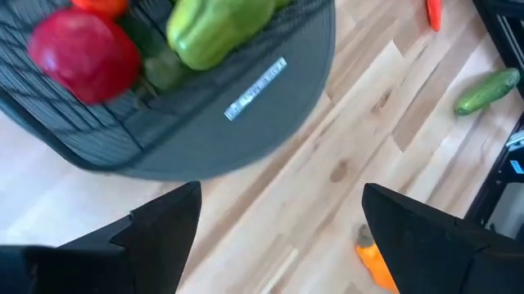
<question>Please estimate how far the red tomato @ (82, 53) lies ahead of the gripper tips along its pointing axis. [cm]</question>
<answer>9.5 cm more.</answer>
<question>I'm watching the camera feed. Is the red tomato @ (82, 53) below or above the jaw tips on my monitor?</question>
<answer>In the photo, the red tomato @ (82, 53) is above the jaw tips.</answer>
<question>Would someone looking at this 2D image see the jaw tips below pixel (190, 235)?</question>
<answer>No.</answer>
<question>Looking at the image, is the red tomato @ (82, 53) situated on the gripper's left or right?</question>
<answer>Left, no doubt.</answer>
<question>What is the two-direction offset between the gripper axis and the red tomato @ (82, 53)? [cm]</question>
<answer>It's 13.5 cm left and 5.6 cm up in the gripper's frame.</answer>
